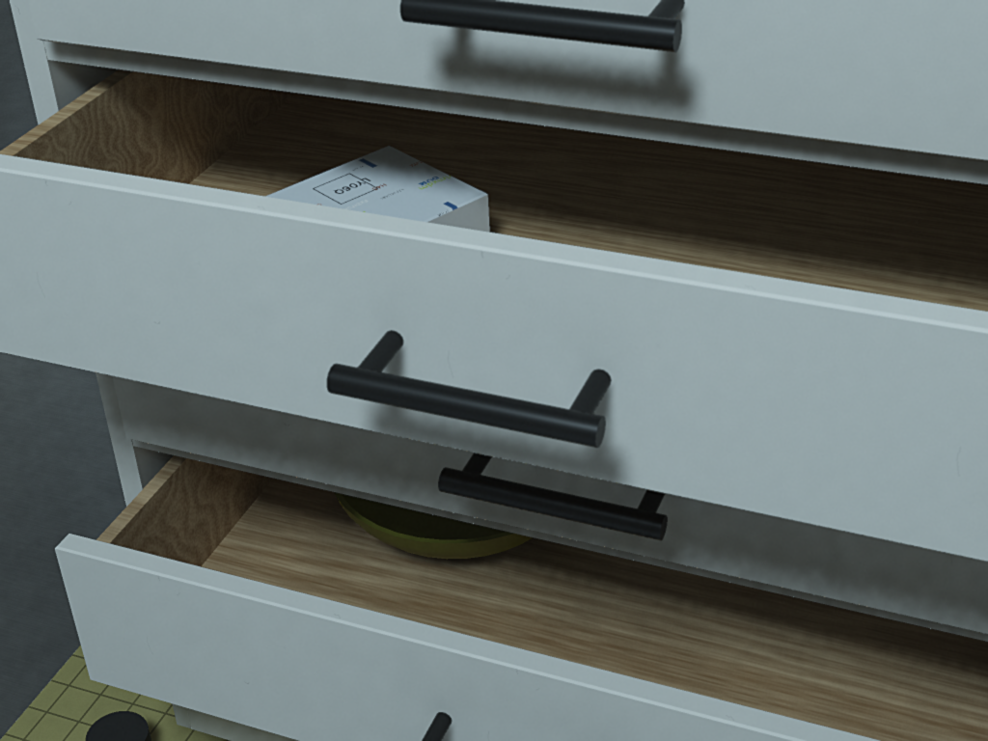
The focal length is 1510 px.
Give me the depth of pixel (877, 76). about 20.5 in
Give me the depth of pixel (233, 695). about 29.3 in
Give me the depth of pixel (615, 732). about 25.7 in
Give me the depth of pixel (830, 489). about 20.5 in
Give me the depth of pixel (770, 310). about 19.3 in
